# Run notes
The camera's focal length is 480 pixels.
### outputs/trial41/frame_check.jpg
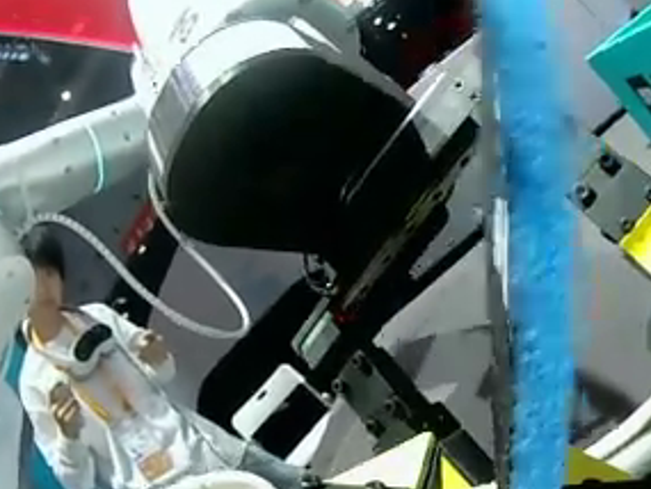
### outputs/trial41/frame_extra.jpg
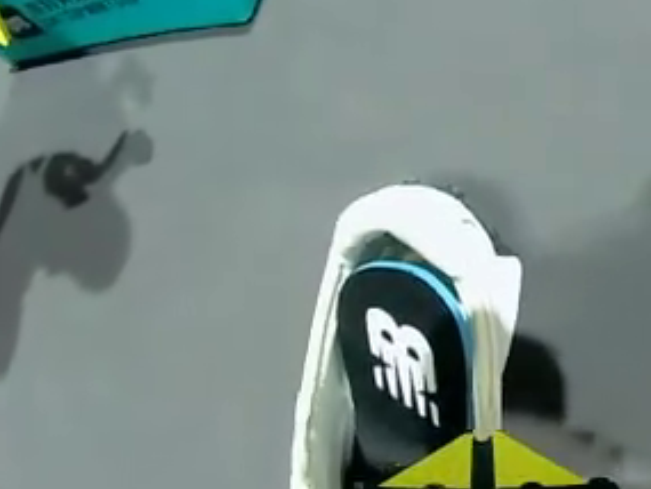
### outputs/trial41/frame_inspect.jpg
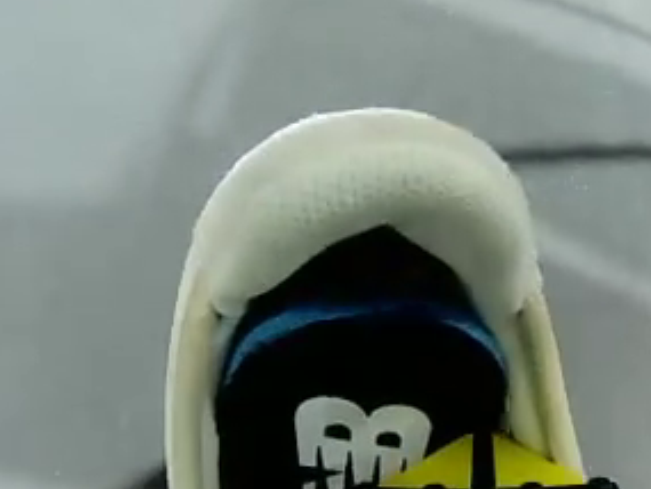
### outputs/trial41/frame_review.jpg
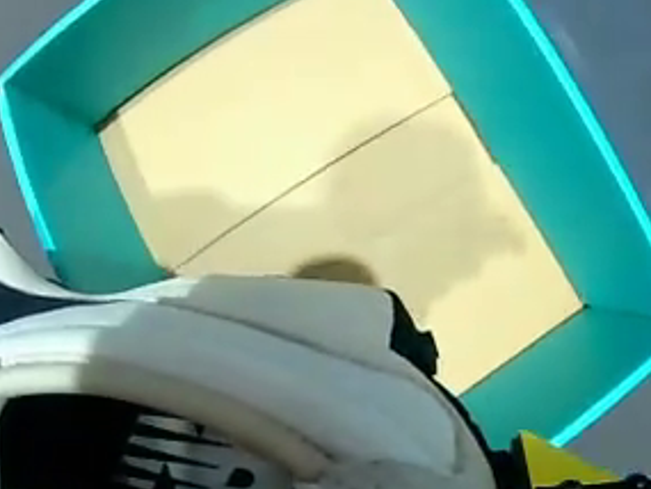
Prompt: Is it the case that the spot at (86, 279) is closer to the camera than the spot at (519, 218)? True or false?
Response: true

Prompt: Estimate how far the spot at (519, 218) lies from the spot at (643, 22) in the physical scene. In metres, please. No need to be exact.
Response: 0.25 m

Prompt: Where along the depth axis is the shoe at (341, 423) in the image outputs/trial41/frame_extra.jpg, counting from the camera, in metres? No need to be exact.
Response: 0.21 m

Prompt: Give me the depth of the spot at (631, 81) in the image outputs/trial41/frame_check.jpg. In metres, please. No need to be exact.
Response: 0.42 m

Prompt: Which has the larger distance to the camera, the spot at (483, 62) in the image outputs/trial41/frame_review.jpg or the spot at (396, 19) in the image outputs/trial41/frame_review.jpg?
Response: the spot at (396, 19) in the image outputs/trial41/frame_review.jpg

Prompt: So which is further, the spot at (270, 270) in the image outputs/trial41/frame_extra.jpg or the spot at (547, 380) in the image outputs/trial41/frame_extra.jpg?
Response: the spot at (270, 270) in the image outputs/trial41/frame_extra.jpg

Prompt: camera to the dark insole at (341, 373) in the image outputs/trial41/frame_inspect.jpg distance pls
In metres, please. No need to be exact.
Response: 0.09 m

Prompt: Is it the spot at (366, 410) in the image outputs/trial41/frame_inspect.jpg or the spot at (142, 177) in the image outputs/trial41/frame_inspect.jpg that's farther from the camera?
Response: the spot at (142, 177) in the image outputs/trial41/frame_inspect.jpg

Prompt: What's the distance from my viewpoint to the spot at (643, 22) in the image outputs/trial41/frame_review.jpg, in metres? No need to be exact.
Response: 0.37 m

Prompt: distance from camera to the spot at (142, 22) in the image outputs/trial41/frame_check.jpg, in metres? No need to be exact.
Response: 0.25 m

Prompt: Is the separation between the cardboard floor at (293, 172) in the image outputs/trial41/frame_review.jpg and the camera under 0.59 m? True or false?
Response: true

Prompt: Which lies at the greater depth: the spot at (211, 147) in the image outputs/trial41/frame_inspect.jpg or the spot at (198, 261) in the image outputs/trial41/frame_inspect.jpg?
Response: the spot at (211, 147) in the image outputs/trial41/frame_inspect.jpg

